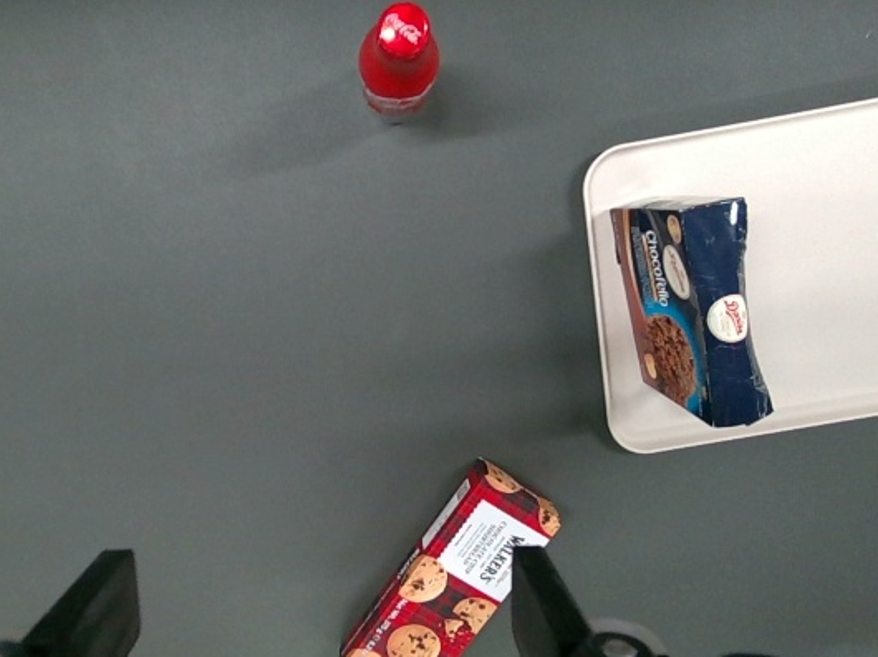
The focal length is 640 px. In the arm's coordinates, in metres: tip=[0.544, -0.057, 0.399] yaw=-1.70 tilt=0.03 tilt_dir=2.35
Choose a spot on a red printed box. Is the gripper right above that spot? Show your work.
Red printed box: at (448, 589)
Going straight down, the gripper lands at: (357, 318)
Offset right in the picture ≈ 0.075 m
Offset up in the picture ≈ -0.231 m
Picture right, in the arm's axes = (cos(yaw), sin(yaw)) = (cos(-1.70), sin(-1.70)) = (-0.129, -0.992)
Picture up, in the arm's axes = (-sin(yaw), cos(yaw)) = (0.992, -0.129)
Move = offset right × picture right + offset up × picture up = 0.075 × (-0.129, -0.992) + (-0.231) × (0.992, -0.129) = (-0.239, -0.045) m
New position = tip + move = (0.544, -0.057) + (-0.239, -0.045) = (0.305, -0.102) m
Length of the move = √((-0.239)² + (-0.045)²) = 0.243 m
Lined up (within 0.02 m)? 0.243 ≥ 0.02, so no
